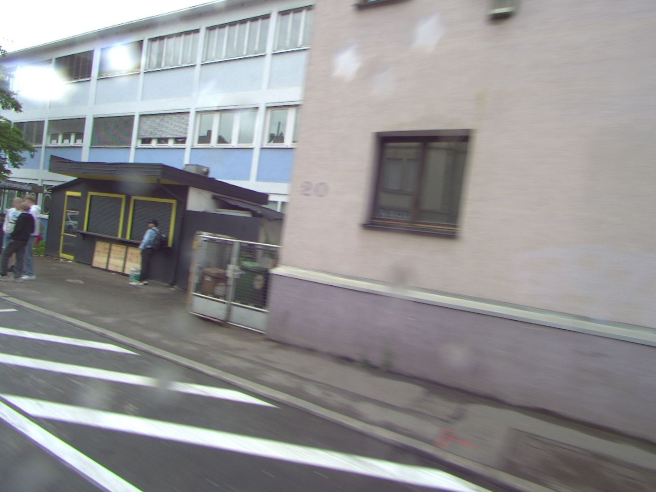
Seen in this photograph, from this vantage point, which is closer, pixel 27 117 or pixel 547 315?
pixel 547 315

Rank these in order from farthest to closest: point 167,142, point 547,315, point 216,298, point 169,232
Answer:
point 167,142 → point 169,232 → point 216,298 → point 547,315

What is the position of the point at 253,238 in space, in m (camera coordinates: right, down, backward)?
(-1.77, -0.18, -9.60)

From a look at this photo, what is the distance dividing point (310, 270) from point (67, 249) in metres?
12.8

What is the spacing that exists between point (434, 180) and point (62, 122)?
837 inches

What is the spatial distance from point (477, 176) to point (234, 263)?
168 inches

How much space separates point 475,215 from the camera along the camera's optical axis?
5.18 meters

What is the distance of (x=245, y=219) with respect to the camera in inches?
386

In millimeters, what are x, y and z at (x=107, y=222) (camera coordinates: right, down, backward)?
(-6826, -691, -12469)

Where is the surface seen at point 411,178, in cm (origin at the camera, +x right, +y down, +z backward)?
(207, -161, -1013)

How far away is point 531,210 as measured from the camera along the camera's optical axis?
4.88m

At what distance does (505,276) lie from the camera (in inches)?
196

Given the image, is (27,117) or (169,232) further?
(27,117)

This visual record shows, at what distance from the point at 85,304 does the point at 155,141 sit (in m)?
12.1

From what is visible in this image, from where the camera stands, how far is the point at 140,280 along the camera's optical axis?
1039cm

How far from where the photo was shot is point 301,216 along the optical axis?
6497mm

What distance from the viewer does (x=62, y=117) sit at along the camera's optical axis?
21744 mm

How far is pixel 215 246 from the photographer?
848 centimetres

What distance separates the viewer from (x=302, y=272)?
6.38 meters

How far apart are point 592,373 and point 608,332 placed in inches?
18.1

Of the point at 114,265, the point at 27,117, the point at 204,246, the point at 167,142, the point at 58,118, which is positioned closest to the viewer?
the point at 204,246

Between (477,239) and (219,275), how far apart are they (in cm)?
461

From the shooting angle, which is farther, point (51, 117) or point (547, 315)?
point (51, 117)
